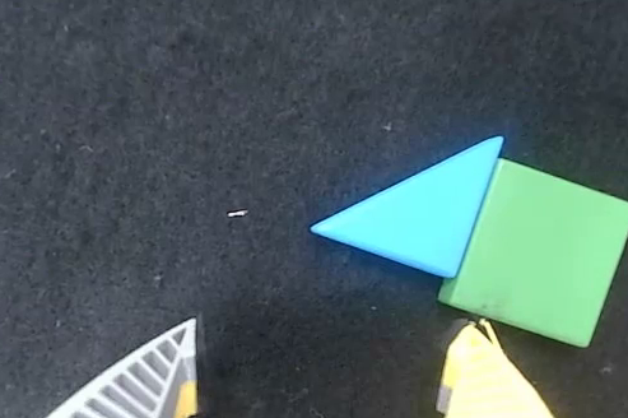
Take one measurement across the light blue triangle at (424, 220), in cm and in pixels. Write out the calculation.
Real span ≈ 2.4 cm
Edge pixels: (404, 180), (452, 276)
Span in pixels = √((452 - 404)² + (276 - 180)²) = 107 px
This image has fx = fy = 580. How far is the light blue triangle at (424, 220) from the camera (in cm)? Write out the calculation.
Distance = focal length × real span / span in pixels = 580 × 2.4 / 107 = 13.0 cm
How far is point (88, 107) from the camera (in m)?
0.131
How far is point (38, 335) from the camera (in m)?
0.134
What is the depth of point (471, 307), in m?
0.130
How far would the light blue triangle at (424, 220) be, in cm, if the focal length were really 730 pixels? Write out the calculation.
Distance = focal length × real span / span in pixels = 730 × 2.4 / 107 = 16.4 cm
